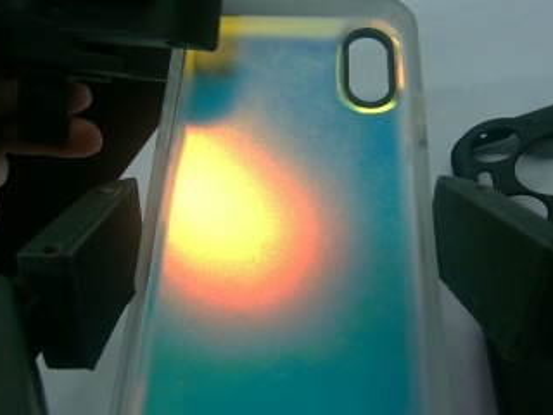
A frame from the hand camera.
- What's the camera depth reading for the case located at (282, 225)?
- 3.7 inches
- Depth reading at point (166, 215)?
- 3.8 inches
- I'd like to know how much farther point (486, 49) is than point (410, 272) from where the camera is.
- 4.7 inches
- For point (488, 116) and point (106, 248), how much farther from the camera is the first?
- 4.3 inches
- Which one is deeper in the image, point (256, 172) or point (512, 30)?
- Point (512, 30)
